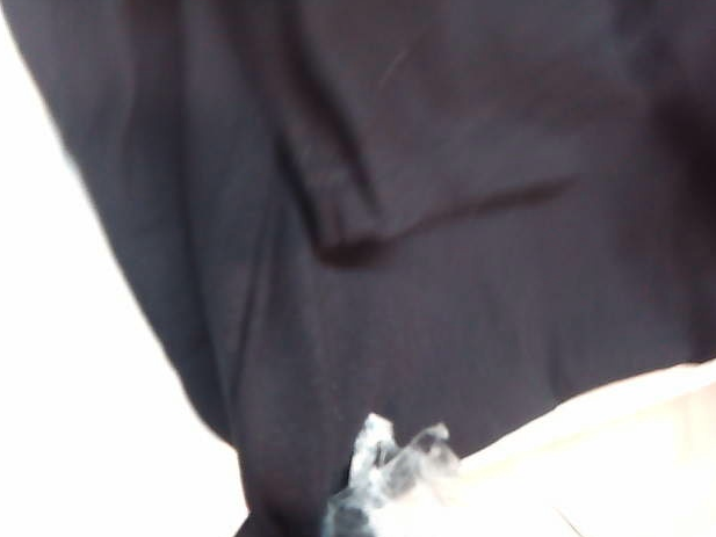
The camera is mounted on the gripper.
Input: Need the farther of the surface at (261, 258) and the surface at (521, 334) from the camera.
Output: surface at (521, 334)
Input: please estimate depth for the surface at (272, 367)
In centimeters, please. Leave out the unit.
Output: 12.4
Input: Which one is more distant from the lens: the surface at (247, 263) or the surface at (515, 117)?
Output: surface at (515, 117)
